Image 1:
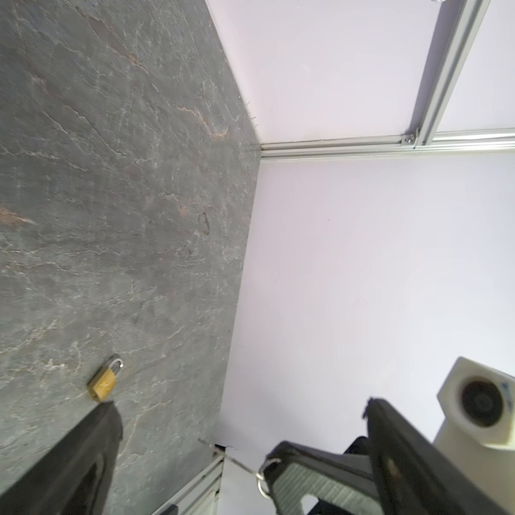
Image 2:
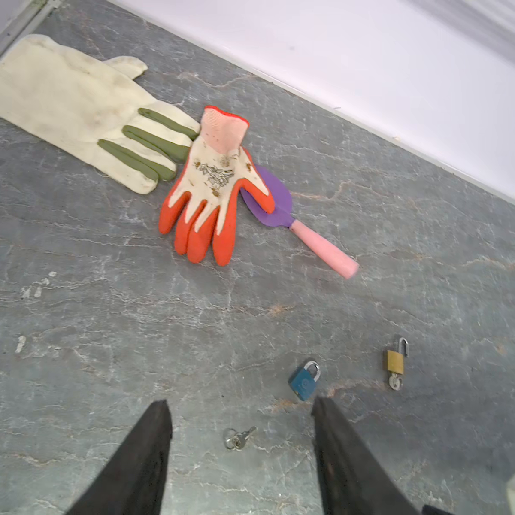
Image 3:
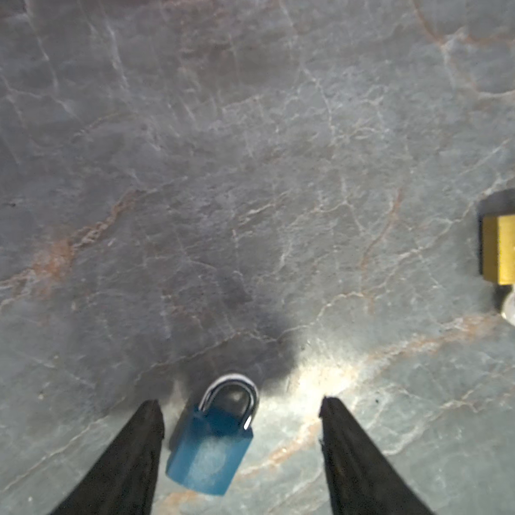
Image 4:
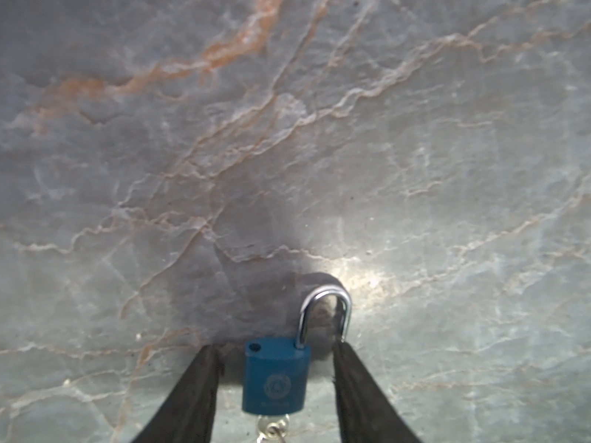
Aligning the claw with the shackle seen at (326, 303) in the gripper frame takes one inch to the right and one inch up.
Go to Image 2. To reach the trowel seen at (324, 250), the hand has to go right.
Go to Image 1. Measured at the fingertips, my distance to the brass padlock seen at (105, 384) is ten inches.
